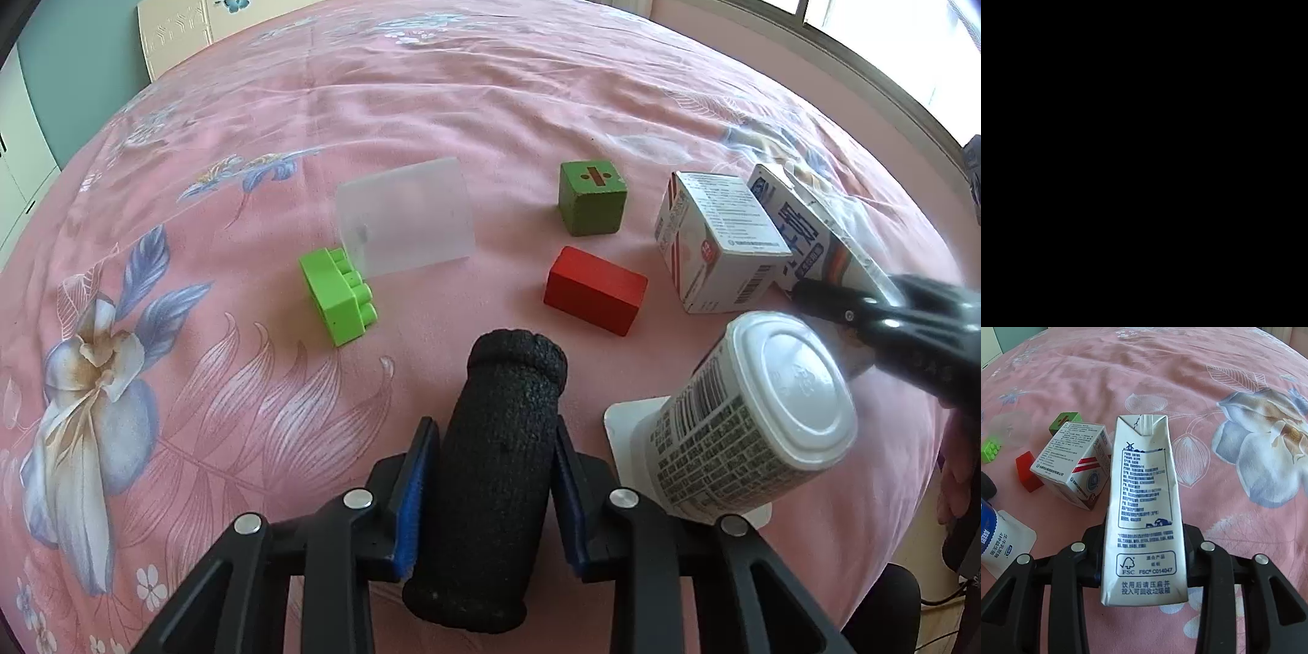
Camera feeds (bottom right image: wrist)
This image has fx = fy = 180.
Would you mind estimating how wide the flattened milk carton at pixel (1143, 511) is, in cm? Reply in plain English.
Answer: To grasp the flattened milk carton at pixel (1143, 511), the gripper must open about 3.5 cm.
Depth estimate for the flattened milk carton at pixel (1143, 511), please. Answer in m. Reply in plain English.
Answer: The camera is separated from the flattened milk carton at pixel (1143, 511) by 0.087 m.
